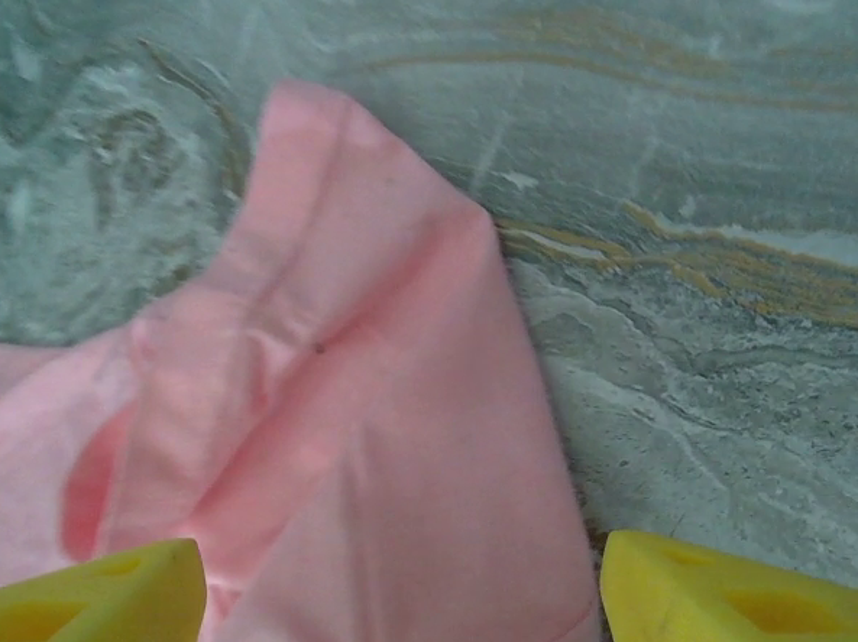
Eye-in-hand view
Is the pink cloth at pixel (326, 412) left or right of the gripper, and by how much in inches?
Roughly 0.8 in to the left.
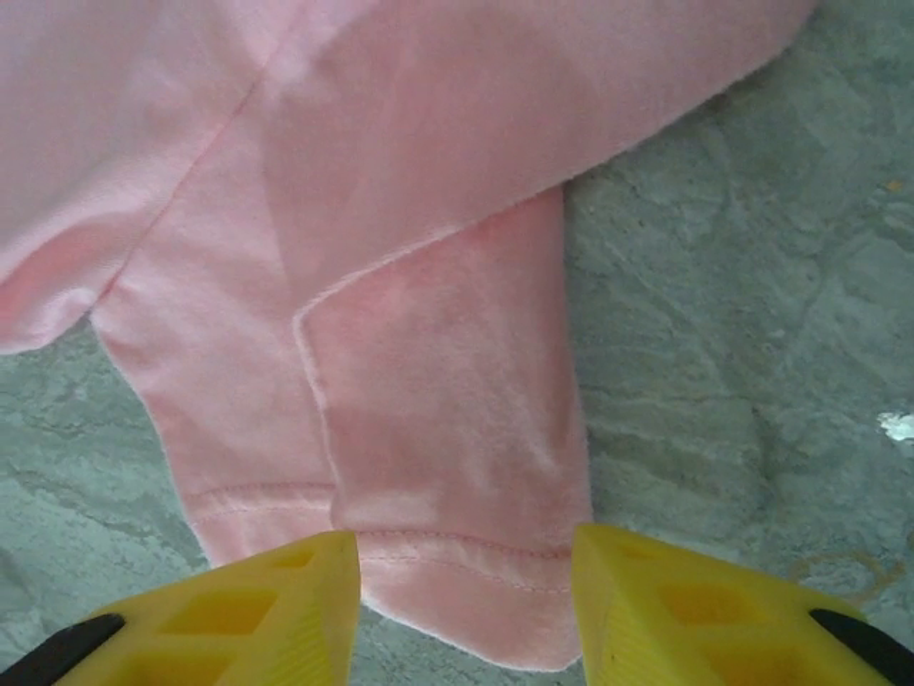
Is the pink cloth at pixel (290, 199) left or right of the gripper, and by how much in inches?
Roughly 1.5 in to the left.
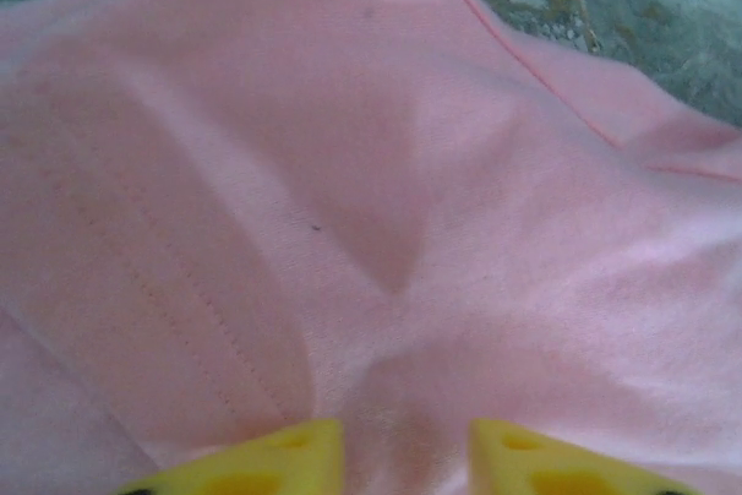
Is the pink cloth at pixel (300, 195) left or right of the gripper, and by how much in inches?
Roughly 0.8 in to the left.
